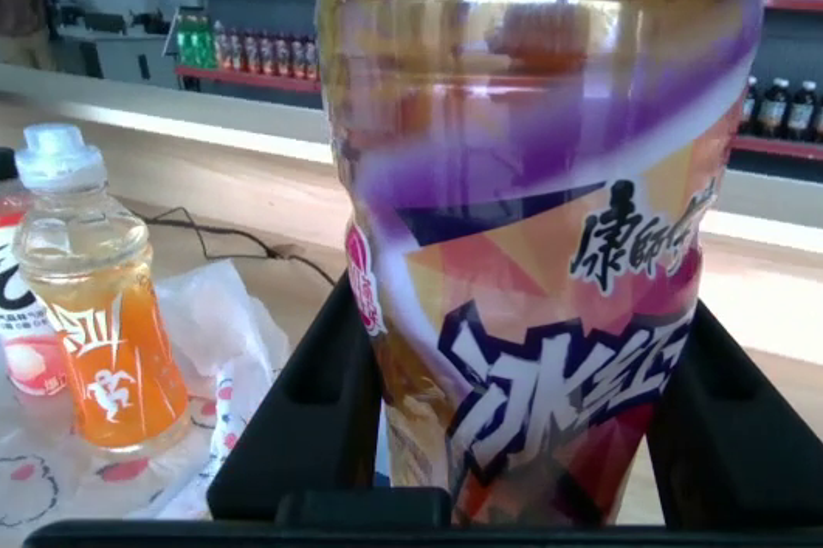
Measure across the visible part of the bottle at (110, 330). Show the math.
Physical size ≈ 22.4 cm
Opposite edges: (42, 126), (151, 452)
Size in pixels = √((151 − 42)² + (452 − 126)²) = 344 px
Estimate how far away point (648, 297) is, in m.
0.071
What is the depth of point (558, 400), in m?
0.077
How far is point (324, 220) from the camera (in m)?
0.658
